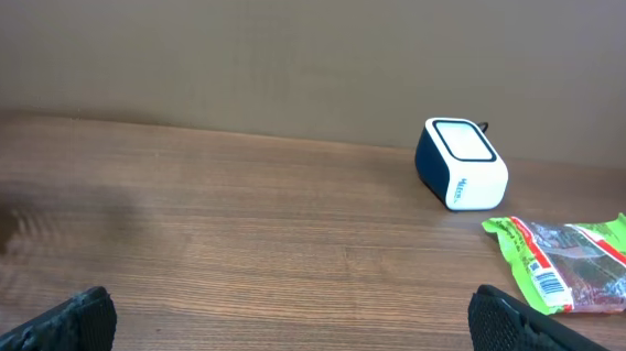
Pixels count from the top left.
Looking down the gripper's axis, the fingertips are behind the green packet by 20.9 cm.
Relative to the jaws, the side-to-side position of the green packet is 27.9 cm right.
